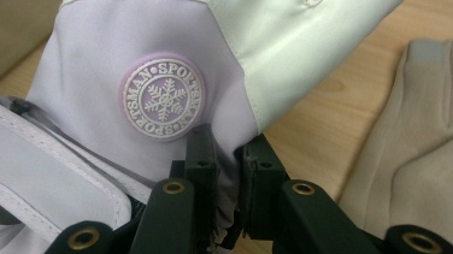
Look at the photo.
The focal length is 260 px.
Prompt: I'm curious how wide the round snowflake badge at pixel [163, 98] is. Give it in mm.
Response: ~28 millimetres.

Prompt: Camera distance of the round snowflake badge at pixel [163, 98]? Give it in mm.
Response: ~89 millimetres.

